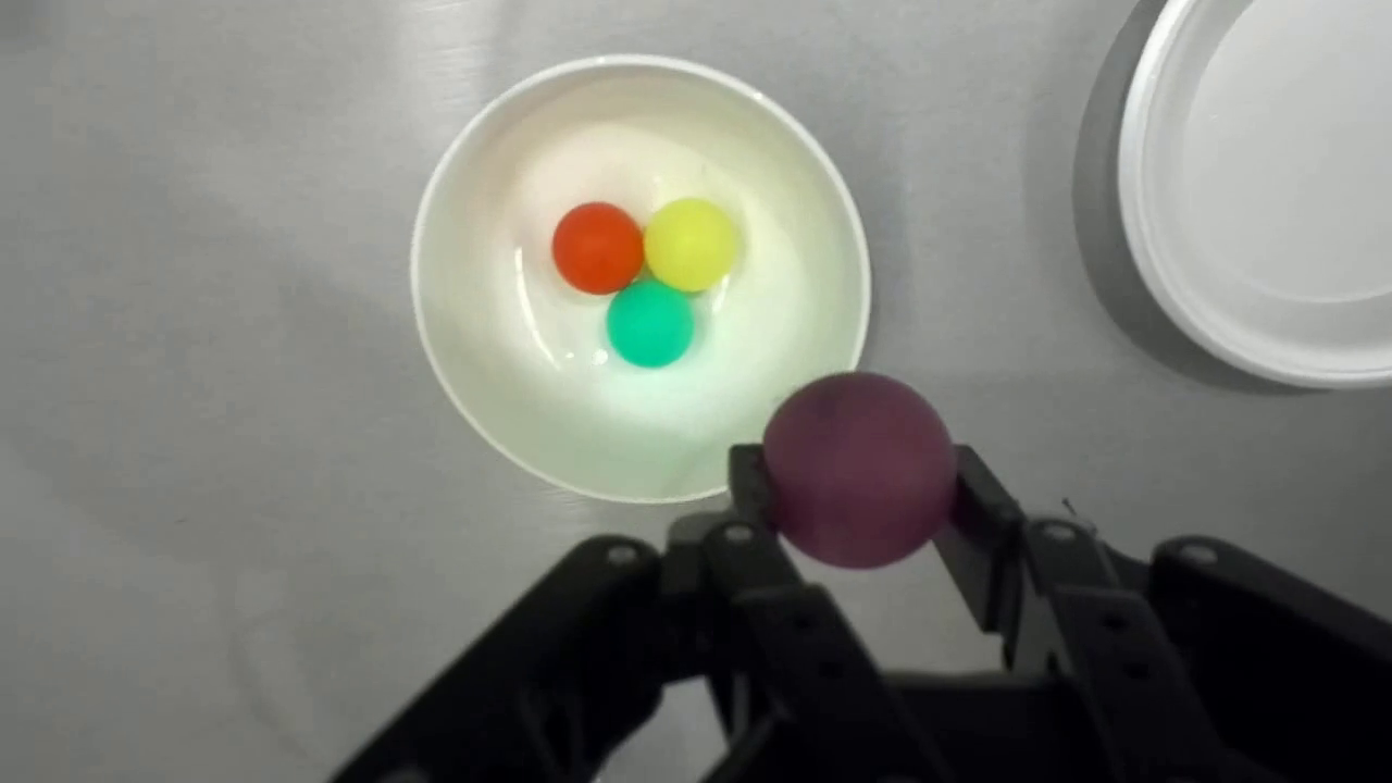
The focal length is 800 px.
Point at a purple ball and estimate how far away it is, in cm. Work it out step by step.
Location: (858, 470)
Opposite edges: (847, 373), (877, 568)
Size in the image = sqrt((877 - 847)**2 + (568 - 373)**2) = 197 px
Real size ~ 4.1 cm
Distance = focal length * real size / size in the image = 800 * 4.1 / 197 = 16.6 cm
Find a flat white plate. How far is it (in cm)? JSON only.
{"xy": [1283, 162], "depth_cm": 34.9}
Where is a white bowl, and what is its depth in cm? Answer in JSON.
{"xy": [784, 293], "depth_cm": 35.7}
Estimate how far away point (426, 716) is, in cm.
8.8
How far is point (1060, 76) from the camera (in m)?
0.341
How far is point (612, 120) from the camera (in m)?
0.328
